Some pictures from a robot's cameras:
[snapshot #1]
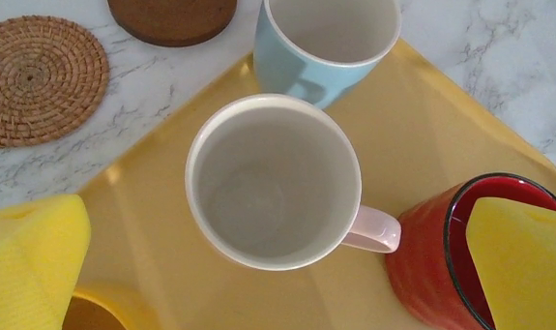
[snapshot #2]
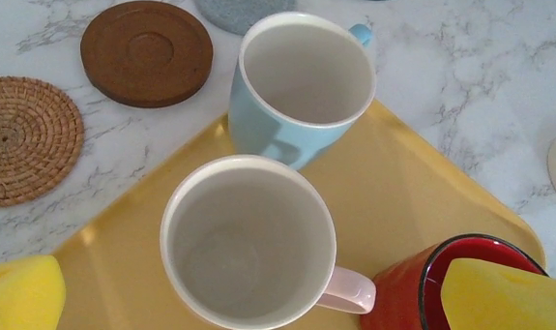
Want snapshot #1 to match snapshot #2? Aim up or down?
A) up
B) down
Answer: A) up
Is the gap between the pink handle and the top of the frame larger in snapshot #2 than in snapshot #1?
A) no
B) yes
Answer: B) yes
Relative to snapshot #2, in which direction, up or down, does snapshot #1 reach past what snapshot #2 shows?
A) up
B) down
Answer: B) down
